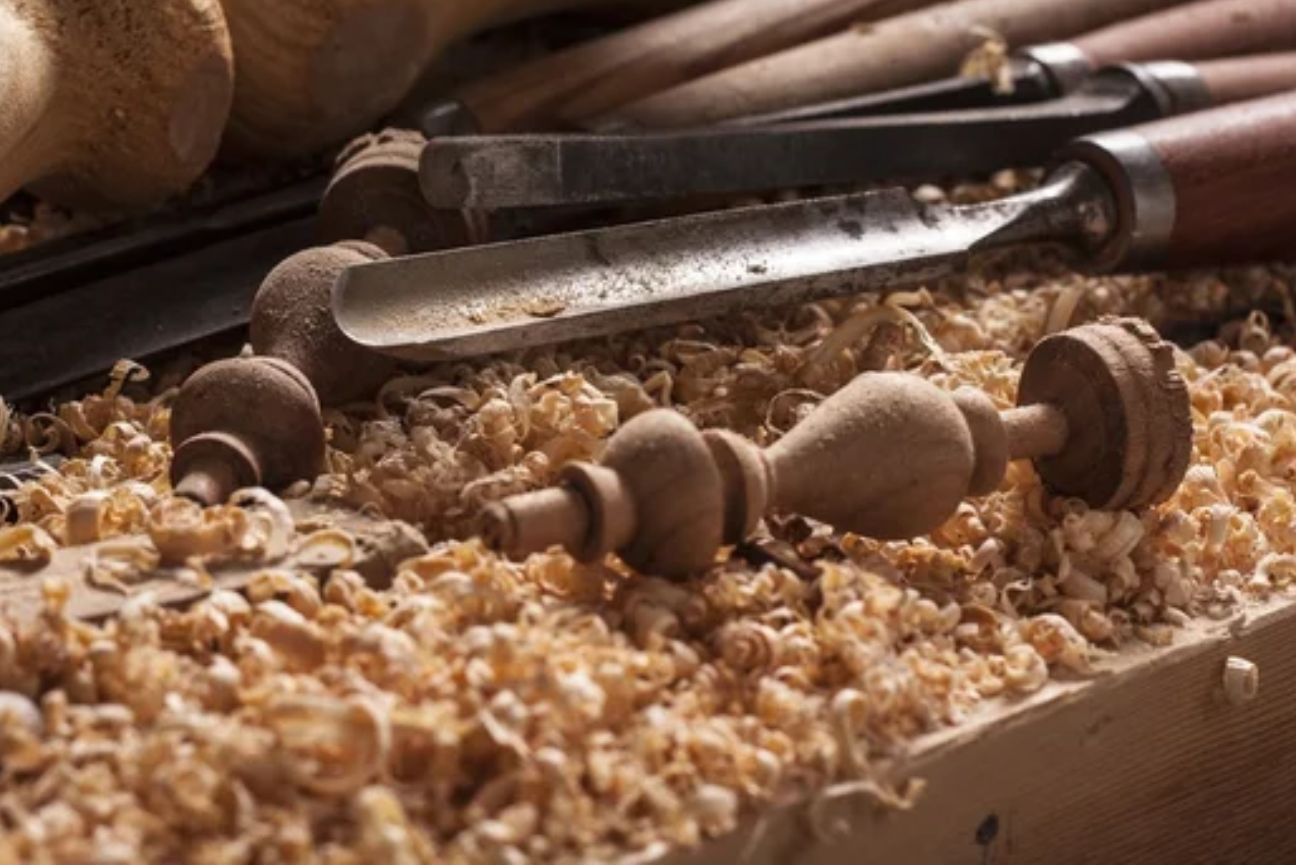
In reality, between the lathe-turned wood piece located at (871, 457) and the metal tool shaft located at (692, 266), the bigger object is the metal tool shaft.
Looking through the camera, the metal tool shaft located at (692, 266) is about 507 mm away.
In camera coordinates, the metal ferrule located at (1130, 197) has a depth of 551 mm.
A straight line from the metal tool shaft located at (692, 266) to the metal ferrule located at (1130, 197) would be 95 mm long.
